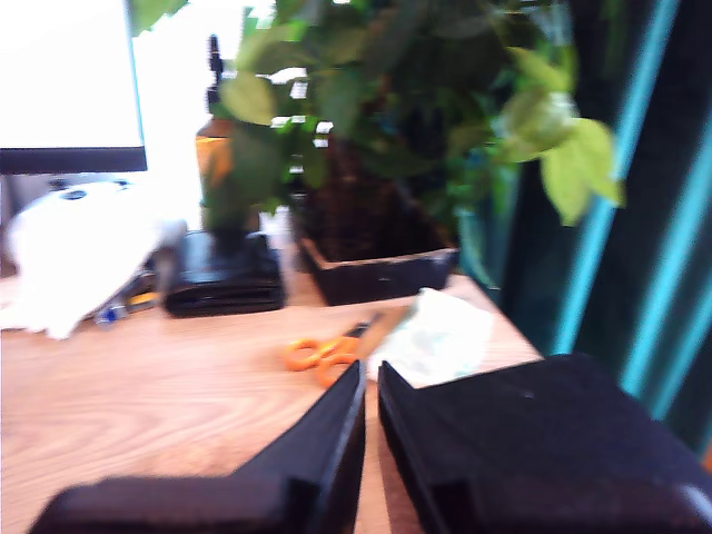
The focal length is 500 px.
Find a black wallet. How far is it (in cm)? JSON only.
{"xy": [226, 273], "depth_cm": 41.7}
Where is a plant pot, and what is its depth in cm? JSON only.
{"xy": [359, 280], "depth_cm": 41.7}
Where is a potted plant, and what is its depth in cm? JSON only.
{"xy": [438, 94], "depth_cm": 37.4}
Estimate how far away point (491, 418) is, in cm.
28.0
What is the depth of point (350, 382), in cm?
11.5
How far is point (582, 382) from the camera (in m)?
0.306
